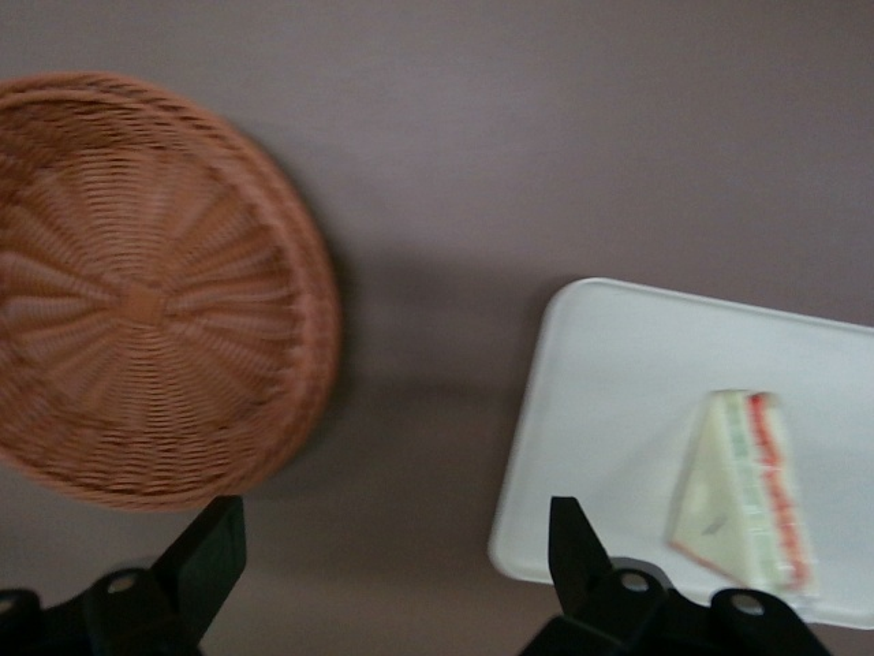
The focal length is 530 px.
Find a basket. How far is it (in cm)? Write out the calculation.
Pixel: (137, 289)
Edges: (170, 94), (170, 509)
Span in the image = 509 - 94 = 415 px
True span: about 27.9 cm
Distance = focal length * true span / span in the image = 530 * 27.9 / 415 = 35.6 cm
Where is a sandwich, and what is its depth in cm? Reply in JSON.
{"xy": [744, 492], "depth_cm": 36.8}
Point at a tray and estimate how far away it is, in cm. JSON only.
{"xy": [613, 412], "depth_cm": 42.1}
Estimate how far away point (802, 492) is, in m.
0.442
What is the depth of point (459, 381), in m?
0.415
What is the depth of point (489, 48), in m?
0.353
